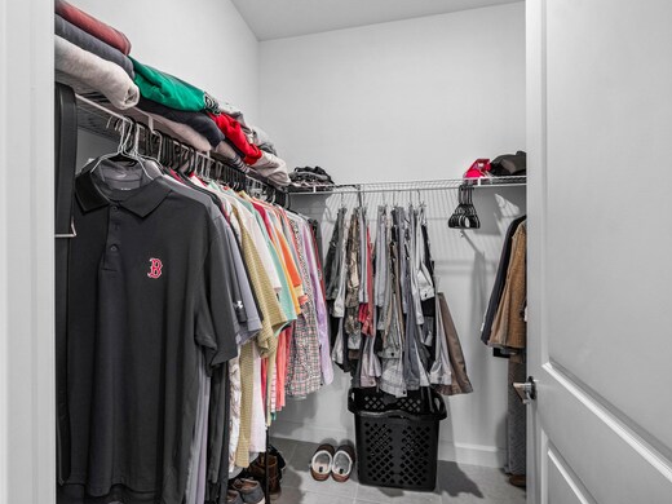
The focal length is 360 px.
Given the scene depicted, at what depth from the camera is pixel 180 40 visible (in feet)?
5.33

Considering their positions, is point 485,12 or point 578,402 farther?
point 485,12

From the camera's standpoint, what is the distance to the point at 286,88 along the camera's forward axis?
2525 millimetres

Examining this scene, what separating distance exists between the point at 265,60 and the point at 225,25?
0.51 meters

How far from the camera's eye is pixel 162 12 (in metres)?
1.49

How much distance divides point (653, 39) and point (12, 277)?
903 millimetres

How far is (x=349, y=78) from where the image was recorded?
2440 millimetres

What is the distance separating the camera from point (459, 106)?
2.31 metres

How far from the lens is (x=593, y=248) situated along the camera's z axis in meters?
0.73

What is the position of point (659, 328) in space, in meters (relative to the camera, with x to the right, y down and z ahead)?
(0.46, 0.11, 0.56)

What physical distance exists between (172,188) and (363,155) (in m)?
1.65

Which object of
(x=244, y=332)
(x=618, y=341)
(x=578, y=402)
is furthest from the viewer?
(x=244, y=332)

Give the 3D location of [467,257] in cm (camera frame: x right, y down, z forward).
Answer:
(79, 3, 231)

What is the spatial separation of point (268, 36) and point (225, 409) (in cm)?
244

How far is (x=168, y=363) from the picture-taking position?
91 cm

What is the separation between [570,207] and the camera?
0.82 meters

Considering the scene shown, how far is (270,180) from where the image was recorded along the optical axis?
1.97 m

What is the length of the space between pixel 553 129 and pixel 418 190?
141 cm

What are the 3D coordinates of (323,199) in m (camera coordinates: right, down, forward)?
(-0.09, -0.35, 2.46)

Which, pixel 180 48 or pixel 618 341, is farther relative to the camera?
pixel 180 48

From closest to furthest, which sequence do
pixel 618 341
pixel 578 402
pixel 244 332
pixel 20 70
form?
pixel 20 70 → pixel 618 341 → pixel 578 402 → pixel 244 332

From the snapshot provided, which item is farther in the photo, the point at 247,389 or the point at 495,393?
the point at 495,393

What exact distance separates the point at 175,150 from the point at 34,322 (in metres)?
0.94
